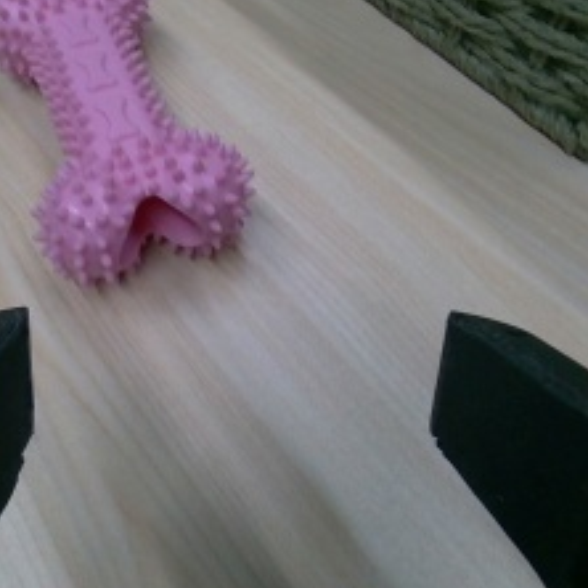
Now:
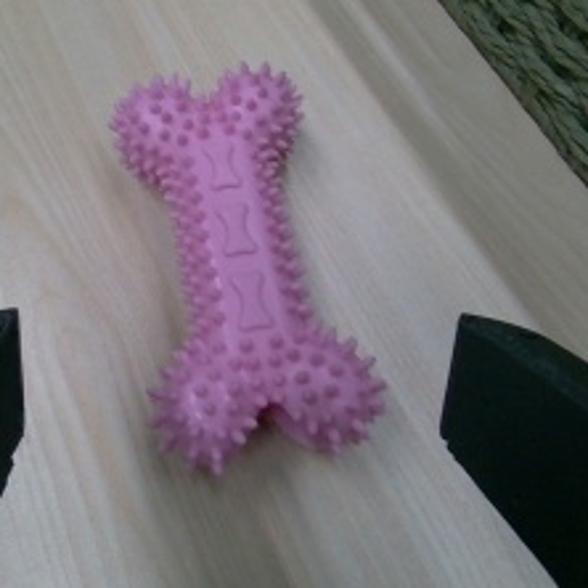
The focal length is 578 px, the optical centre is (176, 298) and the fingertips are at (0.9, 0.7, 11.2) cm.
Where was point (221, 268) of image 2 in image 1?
[85, 101]
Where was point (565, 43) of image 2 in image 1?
out of view
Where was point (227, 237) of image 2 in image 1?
[89, 77]
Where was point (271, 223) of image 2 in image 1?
[128, 64]
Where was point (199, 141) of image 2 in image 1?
[56, 16]
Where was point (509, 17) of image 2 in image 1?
out of view
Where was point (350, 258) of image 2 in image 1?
[216, 112]
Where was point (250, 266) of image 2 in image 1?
[112, 94]
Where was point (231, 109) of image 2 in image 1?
out of view
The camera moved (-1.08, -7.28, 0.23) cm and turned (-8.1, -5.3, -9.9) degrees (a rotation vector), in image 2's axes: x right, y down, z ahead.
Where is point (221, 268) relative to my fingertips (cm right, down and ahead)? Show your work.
In image 1: (85, 101)
Lens distortion: small
Without the rotation = (85, 101) rotated by (8.1, 5.3, 9.9) degrees = (179, -2)
Shift in y = -2 - 268 = -270 px
Pixels from centre = -2 - 298 = -300 px
Depth = (focal length * move down - pixels from centre * move ahead) / shift = (578 * (-7.28) - (-300) * 0.23) / (-270) = (-4207.84 - (-69)) / (-270) = -4138.84 / (-270) = 15.3 cm
Right of the camera = (x - centre x) * depth / focal length = (221 - 176) * 15.3 / 578 = 1.2 cm
Down from the camera = (y - centre y) * depth / focal length = (268 - 298) * 15.3 / 578 = -0.8 cm
From the fingertips = (right, down, depth) - fingertips = (1.2, -0.8, 15.3) - (0.9, 0.7, 11.2) = (0.3, -1.5, 4.1) cm
Is that point where the fingertips would close? no
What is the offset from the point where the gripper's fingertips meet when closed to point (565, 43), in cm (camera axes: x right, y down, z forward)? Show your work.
In image 1: out of view, so can't triangulate
Estimated depth ≈ 17.3 cm
Right of the camera ≈ 11.8 cm
Down from the camera ≈ -7.7 cm
From the fingertips = (right, down, depth) - fingertips = (11.8, -7.7, 17.3) - (0.9, 0.7, 11.2) = (10.9, -8.4, 6.1) cm
Is that point where the fingertips would close? no
